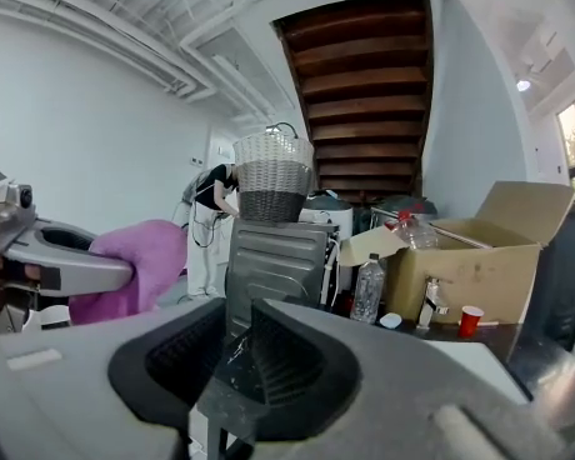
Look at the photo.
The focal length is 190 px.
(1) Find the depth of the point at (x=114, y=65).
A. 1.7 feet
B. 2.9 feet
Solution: B.
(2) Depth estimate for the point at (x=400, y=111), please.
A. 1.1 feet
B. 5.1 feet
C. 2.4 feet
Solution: B.
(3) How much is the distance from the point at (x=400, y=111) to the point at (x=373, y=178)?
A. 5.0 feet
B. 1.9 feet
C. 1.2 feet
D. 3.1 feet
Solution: D.
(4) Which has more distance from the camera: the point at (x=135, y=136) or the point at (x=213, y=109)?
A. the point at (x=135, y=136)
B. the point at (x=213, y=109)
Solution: B.
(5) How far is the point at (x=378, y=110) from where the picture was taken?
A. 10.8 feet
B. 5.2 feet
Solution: B.
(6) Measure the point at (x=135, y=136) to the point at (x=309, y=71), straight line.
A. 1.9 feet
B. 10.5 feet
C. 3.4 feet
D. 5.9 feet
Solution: D.
